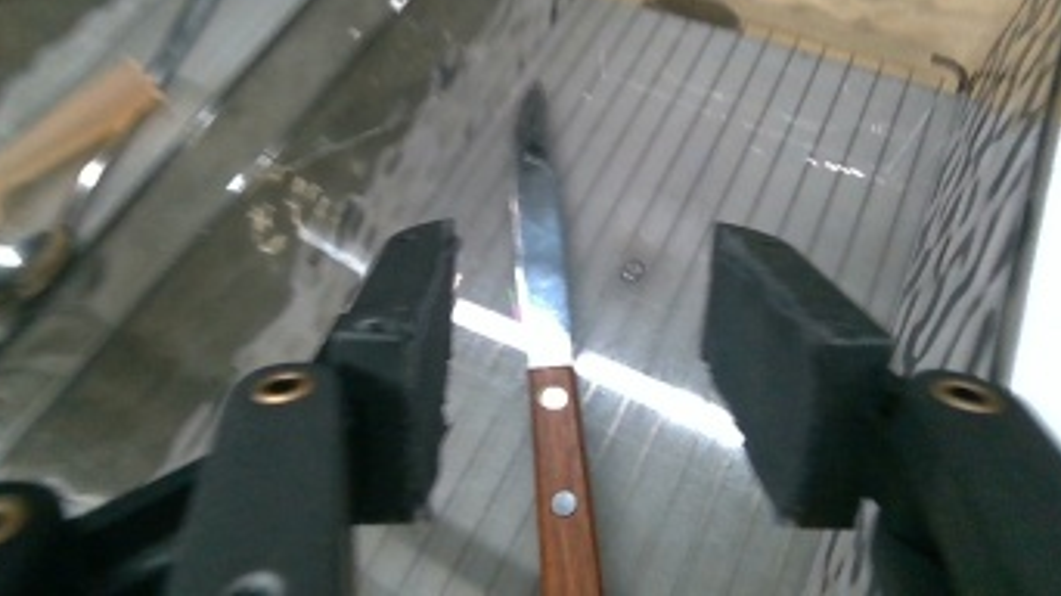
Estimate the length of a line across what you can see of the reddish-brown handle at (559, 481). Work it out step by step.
Actual size ≈ 1.3 cm
Edge pixels: (538, 483), (587, 480)
Size in pixels = √((587 - 538)² + (483 - 480)²) = 49 px
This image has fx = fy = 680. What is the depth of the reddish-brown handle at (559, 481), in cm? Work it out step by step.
Depth = focal length · actual size / size in pixels = 680 · 1.3 / 49 = 18.0 cm
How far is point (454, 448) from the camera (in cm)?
19.1
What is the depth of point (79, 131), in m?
0.25
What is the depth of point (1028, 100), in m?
0.16
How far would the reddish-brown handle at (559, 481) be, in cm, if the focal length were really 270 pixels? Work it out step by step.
Depth = focal length · actual size / size in pixels = 270 · 1.3 / 49 = 7.2 cm
